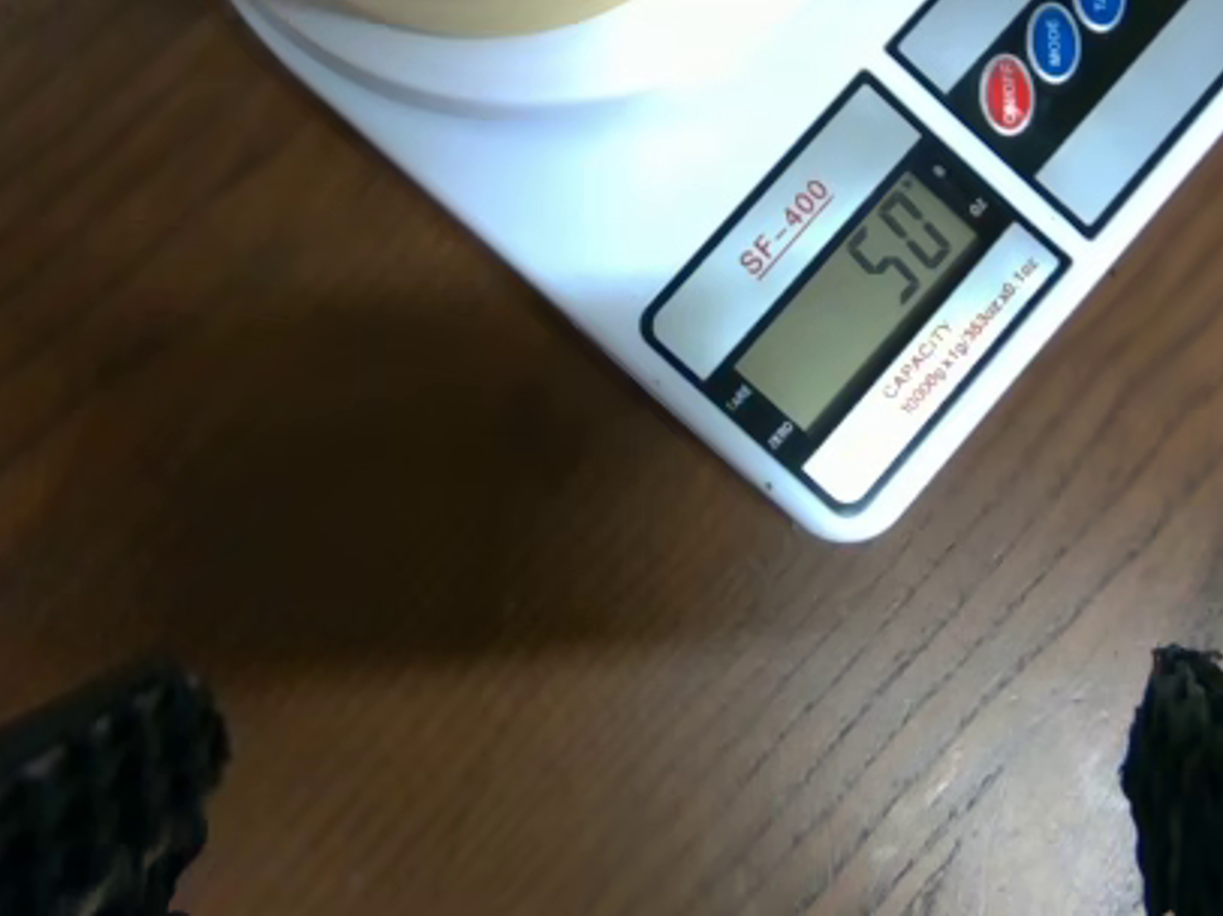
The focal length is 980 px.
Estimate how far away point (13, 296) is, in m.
0.193
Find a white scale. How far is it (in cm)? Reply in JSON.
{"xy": [817, 173], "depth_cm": 18.2}
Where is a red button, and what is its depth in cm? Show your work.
Pixel: (1007, 76)
Edge pixels: (1009, 55), (1009, 134)
Size in the image = 134 - 55 = 79 px
Real size: about 1.5 cm
Distance = focal length * real size / size in the image = 980 * 1.5 / 79 = 18.6 cm
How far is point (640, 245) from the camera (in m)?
0.179
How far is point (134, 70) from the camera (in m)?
0.200
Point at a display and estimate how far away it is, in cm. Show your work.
Pixel: (866, 293)
Edge pixels: (768, 396), (946, 208)
Size in the image = sqrt((946 - 768)^2 + (396 - 208)^2) = 259 px
Real size: about 5.0 cm
Distance = focal length * real size / size in the image = 980 * 5.0 / 259 = 18.9 cm
